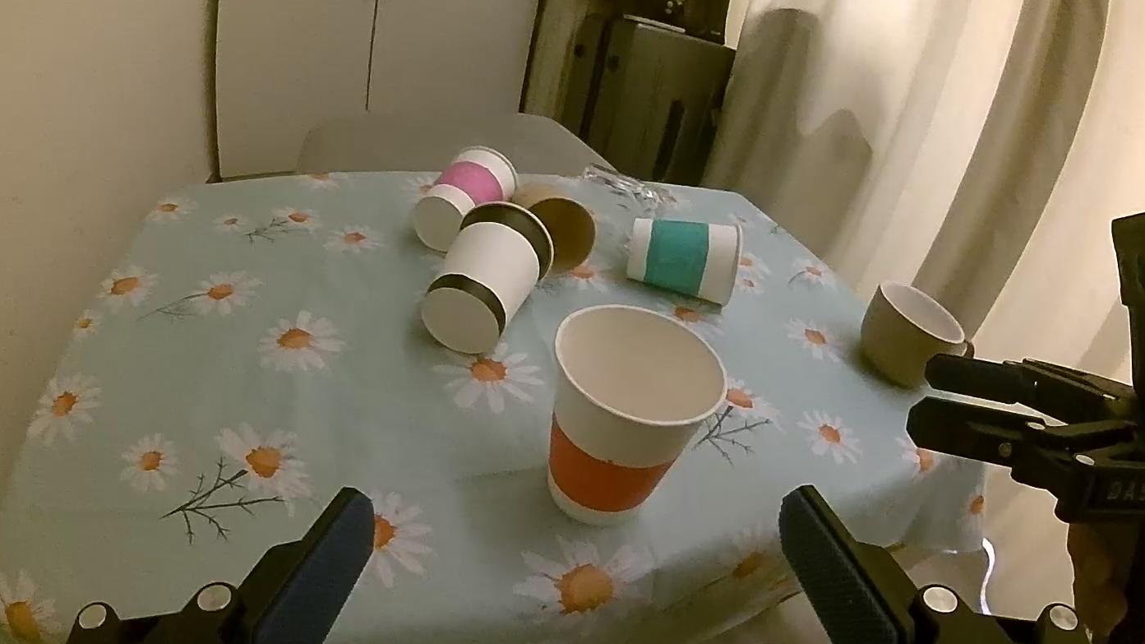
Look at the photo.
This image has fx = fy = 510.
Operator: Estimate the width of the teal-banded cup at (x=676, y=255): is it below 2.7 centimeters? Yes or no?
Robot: No
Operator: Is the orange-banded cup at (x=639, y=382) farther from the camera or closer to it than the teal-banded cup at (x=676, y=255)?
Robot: Closer
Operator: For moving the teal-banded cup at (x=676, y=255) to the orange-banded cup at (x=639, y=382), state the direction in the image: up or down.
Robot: Down
